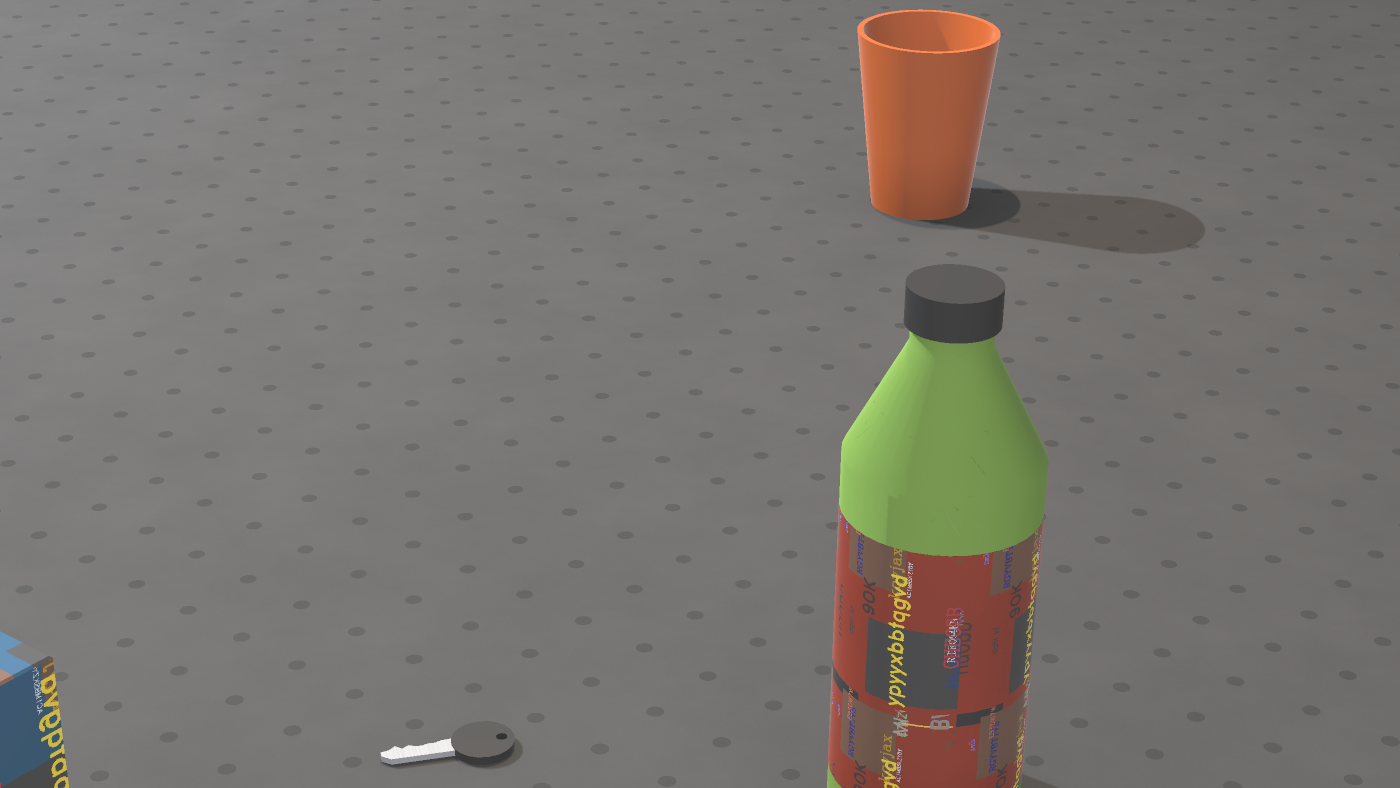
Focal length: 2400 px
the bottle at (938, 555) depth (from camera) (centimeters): 72.9
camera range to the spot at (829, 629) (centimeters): 90.4
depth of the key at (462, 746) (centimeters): 82.6
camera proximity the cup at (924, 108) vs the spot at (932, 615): spot at (932, 615)
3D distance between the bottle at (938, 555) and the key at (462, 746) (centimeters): 19.6
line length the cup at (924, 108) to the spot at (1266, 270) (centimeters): 19.2
